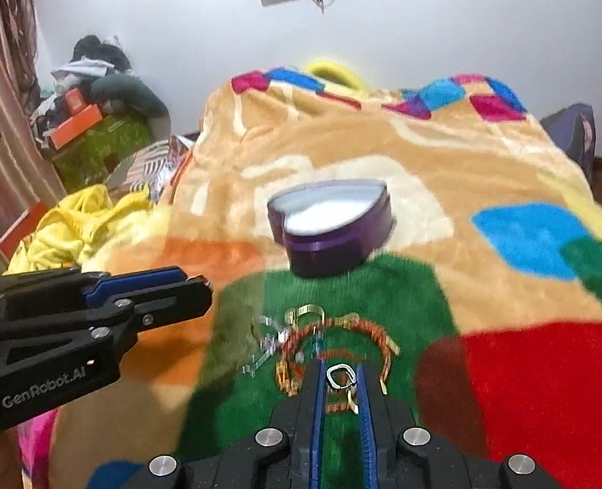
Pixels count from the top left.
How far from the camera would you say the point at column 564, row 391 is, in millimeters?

118

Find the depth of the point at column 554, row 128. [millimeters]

1092

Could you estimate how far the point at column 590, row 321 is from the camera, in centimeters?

14.1

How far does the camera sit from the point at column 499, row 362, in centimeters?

14.5

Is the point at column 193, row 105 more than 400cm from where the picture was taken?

No.

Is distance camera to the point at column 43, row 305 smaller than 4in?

No.

